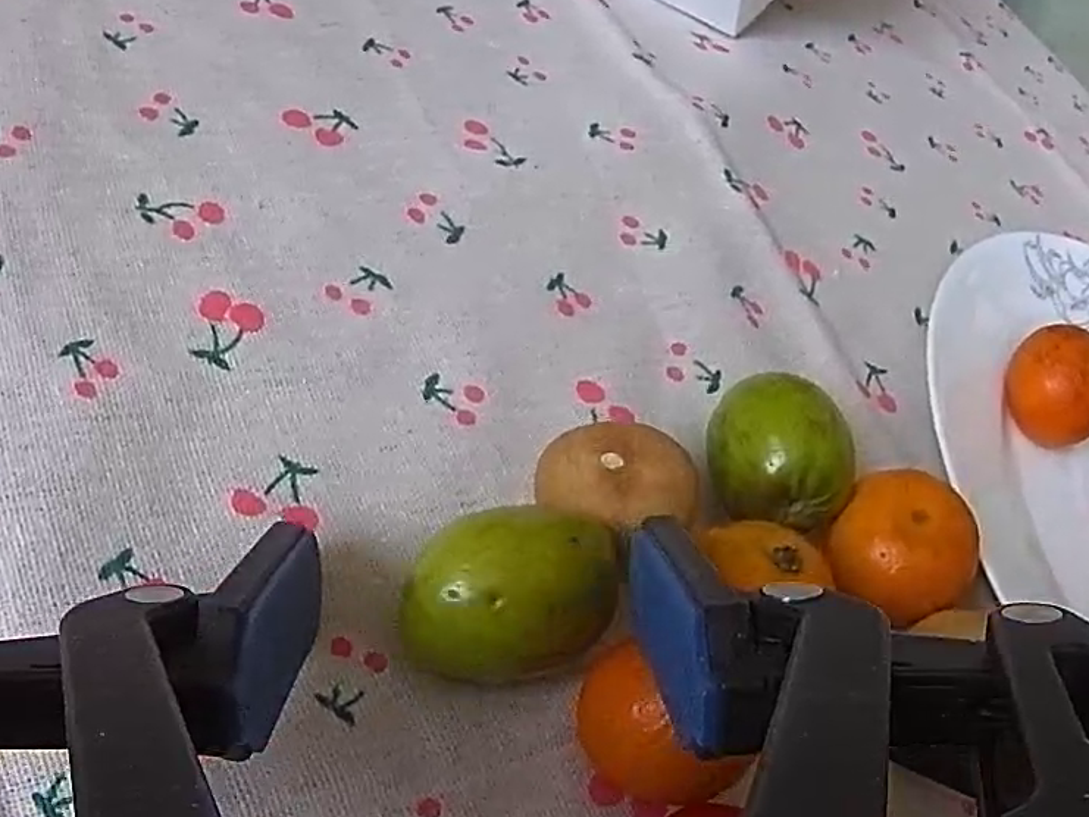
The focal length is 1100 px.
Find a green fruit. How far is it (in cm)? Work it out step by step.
Pixel: (512, 589)
Edges: (509, 507), (509, 681)
Size in the image = 681 − 507 = 174 px
Real size ≈ 2.7 cm
Distance from the camera = focal length × real size / size in the image = 1100 × 2.7 / 174 = 17.1 cm
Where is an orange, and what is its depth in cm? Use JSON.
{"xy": [904, 542], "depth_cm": 19.9}
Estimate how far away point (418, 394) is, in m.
0.21
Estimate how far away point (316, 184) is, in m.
0.23
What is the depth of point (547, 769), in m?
0.16
